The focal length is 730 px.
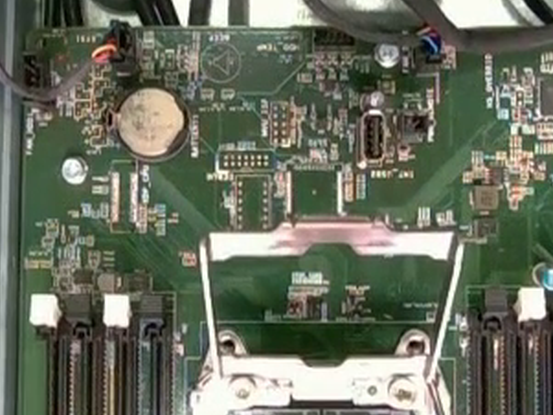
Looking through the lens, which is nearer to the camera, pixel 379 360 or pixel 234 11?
pixel 379 360

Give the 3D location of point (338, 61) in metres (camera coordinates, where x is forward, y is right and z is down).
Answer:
(0.219, 0.019, -0.044)

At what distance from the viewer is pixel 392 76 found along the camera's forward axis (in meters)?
0.219

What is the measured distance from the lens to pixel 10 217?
21.6 cm

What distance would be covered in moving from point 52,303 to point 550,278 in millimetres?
141

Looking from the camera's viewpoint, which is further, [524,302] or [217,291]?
[217,291]

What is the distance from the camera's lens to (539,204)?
21.7cm

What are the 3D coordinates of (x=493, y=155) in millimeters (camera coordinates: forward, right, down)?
(218, 65, -16)

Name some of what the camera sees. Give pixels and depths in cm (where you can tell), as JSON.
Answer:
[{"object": "cpu cover", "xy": [329, 235]}, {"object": "green board", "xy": [520, 215], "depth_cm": 21.7}]

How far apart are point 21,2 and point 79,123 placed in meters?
0.042

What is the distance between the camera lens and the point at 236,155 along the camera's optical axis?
8.63 inches

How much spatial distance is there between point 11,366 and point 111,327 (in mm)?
34

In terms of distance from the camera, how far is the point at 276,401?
0.212 meters

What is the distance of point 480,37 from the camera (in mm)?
206

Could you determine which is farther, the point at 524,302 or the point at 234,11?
the point at 234,11

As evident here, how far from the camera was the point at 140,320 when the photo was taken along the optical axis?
0.205 m

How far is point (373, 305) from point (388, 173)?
0.040 meters

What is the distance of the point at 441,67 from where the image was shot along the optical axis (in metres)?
0.219
